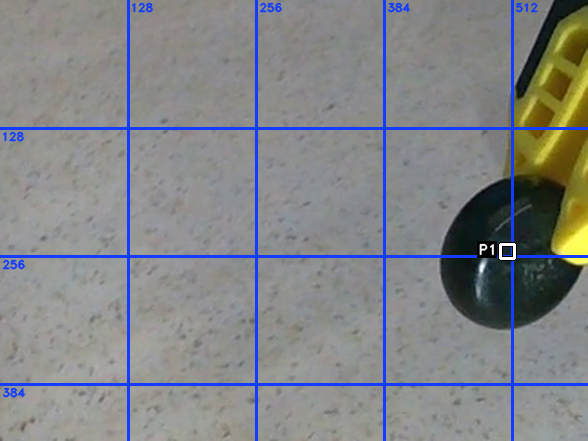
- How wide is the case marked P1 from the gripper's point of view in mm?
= 32
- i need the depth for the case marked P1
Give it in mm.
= 207
